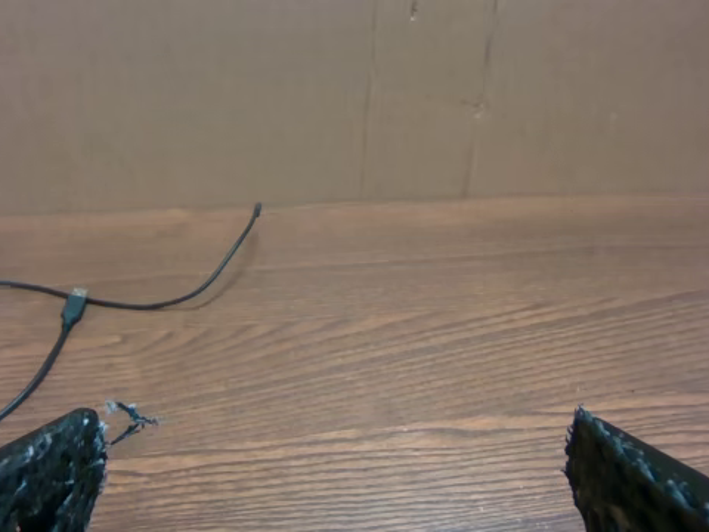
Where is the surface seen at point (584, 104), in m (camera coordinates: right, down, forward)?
(0.303, -0.214, 0.639)

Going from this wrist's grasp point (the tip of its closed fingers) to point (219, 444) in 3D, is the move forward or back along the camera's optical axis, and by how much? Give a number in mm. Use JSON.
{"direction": "forward", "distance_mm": 199}

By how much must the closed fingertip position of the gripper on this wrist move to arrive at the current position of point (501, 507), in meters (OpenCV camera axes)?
(0.085, 0.101, 0.172)

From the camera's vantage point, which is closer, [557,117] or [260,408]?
[260,408]

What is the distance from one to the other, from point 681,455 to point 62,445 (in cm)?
35.1

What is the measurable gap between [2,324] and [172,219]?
0.22 metres

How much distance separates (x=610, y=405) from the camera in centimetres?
33.8

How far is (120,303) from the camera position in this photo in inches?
16.31

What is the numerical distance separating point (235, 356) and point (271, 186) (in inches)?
11.78

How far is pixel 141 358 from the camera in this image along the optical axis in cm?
35.6

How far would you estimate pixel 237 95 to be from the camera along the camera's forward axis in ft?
1.80

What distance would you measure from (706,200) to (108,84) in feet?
2.65

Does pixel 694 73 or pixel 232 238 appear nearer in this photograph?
pixel 232 238

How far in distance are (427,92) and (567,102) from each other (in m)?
0.20

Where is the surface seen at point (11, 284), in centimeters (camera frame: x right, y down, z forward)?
(-31.7, 1.7, 43.1)

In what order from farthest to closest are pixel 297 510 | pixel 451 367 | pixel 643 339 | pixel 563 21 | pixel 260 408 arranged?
pixel 563 21
pixel 643 339
pixel 451 367
pixel 260 408
pixel 297 510

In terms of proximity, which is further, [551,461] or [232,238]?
[232,238]

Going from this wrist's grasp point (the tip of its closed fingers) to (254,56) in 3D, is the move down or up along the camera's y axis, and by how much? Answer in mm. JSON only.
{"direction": "up", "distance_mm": 268}

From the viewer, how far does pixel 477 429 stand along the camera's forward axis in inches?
12.41

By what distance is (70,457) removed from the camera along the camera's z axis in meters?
0.08

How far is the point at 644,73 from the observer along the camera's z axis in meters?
0.63

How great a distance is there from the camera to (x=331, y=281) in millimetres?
463

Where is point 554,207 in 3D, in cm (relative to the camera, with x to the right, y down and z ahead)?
(26.8, -7.8, 64.8)

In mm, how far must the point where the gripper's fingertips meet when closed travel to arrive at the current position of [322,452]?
214

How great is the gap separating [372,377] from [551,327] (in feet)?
0.56

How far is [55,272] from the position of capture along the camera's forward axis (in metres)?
0.45

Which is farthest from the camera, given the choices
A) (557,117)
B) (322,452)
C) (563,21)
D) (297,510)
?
(557,117)
